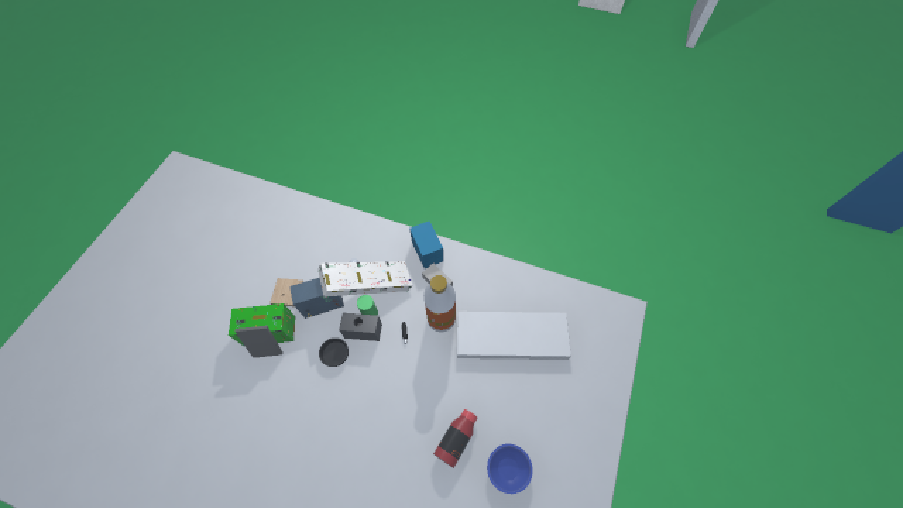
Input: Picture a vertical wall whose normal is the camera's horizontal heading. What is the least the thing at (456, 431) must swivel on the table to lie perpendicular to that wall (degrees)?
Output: approx. 33°
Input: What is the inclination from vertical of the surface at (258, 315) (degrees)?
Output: approx. 90°
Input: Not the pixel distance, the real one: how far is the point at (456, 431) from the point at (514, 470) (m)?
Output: approx. 0.128 m
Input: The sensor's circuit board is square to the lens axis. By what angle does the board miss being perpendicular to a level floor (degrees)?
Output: approx. 61°
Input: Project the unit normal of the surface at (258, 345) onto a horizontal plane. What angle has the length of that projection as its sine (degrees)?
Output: approx. 75°
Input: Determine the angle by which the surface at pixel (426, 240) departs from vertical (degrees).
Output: approx. 89°
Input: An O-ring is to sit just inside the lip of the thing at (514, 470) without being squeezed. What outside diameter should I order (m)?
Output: approx. 0.073 m
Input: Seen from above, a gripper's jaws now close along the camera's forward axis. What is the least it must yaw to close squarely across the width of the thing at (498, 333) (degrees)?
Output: approx. 1°
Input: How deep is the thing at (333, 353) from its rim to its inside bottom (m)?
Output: approx. 0.014 m
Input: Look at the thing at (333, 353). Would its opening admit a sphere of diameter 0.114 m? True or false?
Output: false
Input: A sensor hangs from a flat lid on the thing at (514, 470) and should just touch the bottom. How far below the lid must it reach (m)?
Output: approx. 0.025 m
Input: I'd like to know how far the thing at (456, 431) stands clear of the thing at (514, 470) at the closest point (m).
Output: approx. 0.044 m
